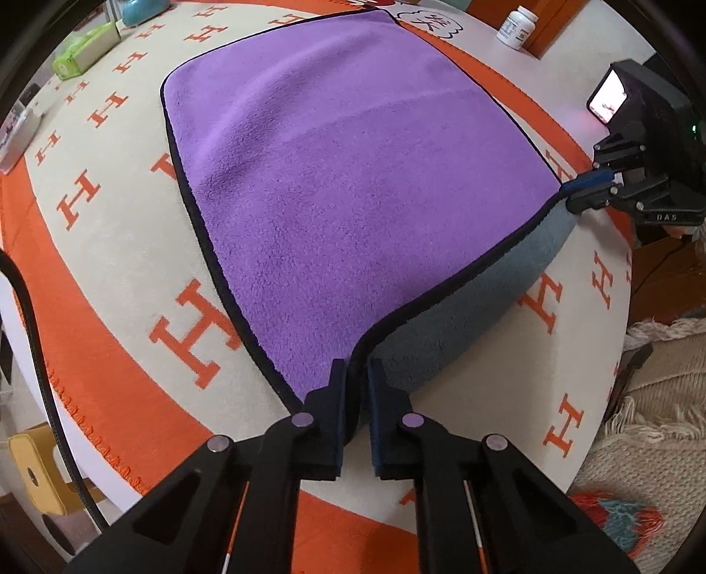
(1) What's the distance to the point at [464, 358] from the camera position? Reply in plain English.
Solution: Maybe 148mm.
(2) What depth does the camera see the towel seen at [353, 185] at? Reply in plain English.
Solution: Roughly 148mm from the viewpoint.
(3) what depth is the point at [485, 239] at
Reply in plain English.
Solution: It's about 157mm away.
